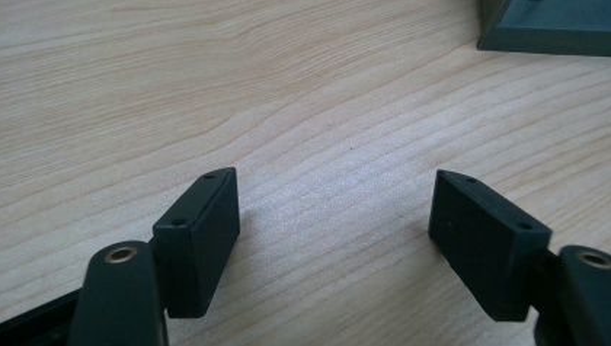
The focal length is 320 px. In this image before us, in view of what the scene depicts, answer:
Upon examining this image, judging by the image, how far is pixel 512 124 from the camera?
13.5cm

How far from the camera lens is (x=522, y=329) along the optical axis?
85 millimetres

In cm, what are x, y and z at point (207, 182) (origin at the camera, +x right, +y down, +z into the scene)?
(-2.7, 0.3, 8.6)

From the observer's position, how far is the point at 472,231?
74mm

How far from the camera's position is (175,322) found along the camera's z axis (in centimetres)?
9.8

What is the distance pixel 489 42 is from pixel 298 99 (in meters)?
0.10

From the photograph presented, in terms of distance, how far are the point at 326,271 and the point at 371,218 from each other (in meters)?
0.03

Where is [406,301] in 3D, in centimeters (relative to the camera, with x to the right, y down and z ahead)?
(3.3, 4.2, 10.2)

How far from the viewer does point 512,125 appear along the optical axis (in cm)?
13.5

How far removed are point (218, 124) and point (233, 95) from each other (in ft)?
0.06

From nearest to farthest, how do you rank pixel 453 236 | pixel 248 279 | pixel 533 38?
1. pixel 453 236
2. pixel 248 279
3. pixel 533 38

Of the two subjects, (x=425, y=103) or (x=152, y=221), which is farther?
(x=425, y=103)

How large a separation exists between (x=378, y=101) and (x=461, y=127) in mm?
37

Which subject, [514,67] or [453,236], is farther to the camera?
[514,67]

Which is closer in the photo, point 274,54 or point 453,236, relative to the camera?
point 453,236

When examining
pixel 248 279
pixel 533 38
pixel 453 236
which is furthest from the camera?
pixel 533 38

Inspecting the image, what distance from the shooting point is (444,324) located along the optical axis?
0.323 feet

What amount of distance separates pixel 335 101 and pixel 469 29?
0.286 ft

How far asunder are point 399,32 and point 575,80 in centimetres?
8.5

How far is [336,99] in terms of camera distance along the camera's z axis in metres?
0.14

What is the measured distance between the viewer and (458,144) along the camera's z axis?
13.0 centimetres

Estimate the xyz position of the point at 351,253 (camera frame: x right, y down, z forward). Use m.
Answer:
(0.016, 0.028, 0.109)

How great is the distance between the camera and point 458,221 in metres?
0.08
